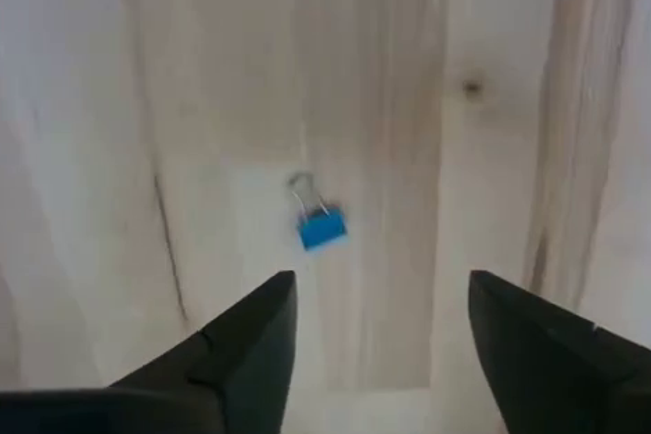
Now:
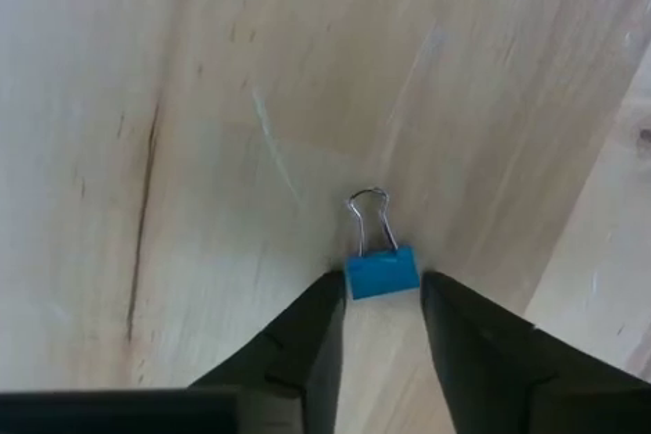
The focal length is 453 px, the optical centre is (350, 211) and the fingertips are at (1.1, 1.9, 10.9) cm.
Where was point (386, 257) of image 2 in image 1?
[323, 214]
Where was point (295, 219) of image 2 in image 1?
[262, 206]
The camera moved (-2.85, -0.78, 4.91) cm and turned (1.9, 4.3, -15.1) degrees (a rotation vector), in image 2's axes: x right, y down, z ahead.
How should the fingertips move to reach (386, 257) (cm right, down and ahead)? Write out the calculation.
Match in image 1: (323, 214)
Lens distortion: small
Corrected for the turn = (323, 214) rotated by (-1.9, -4.3, 15.1) degrees = (287, 217)
Disparity in x = 287 − 386 = -99 px
Pixels from centre = 287 − 350 = -63 px
Depth = (focal length × move right − pixels from centre × move ahead) ÷ disparity = (453 × (-2.85) − (-63) × 4.91) ÷ (-99) = (-1291.05 − (-309.33)) ÷ (-99) = -981.72 ÷ (-99) = 9.9 cm
Right of the camera = (x − centre x) × depth ÷ focal length = (386 − 350) × 9.9 ÷ 453 = 0.8 cm
Down from the camera = (y − centre y) × depth ÷ focal length = (257 − 211) × 9.9 ÷ 453 = 1.0 cm
From the fingertips = (right, down, depth) − fingertips = (0.8, 1.0, 9.9) − (1.1, 1.9, 10.9) = (-0.3, -0.9, -1.0) cm
Is that point where the fingertips would close? maybe
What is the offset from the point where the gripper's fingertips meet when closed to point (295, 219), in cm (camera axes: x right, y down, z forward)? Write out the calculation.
Match in image 1: (262, 206)
Lens distortion: small
Corrected for the turn = (262, 206) rotated by (-1.9, -4.3, 15.1) degrees = (229, 193)
Disparity in x = 229 − 295 = -66 px
Pixels from centre = 229 − 350 = -121 px
Depth = (focal length × move right − pixels from centre × move ahead) ÷ disparity = (453 × (-2.85) − (-121) × 4.91) ÷ (-66) = (-1291.05 − (-594.11)) ÷ (-66) = -696.94 ÷ (-66) = 10.6 cm
Right of the camera = (x − centre x) × depth ÷ focal length = (295 − 350) × 10.6 ÷ 453 = -1.3 cm
Down from the camera = (y − centre y) × depth ÷ focal length = (219 − 211) × 10.6 ÷ 453 = 0.2 cm
From the fingertips = (right, down, depth) − fingertips = (-1.3, 0.2, 10.6) − (1.1, 1.9, 10.9) = (-2.4, -1.7, -0.3) cm
Is that point where the fingertips would close? maybe
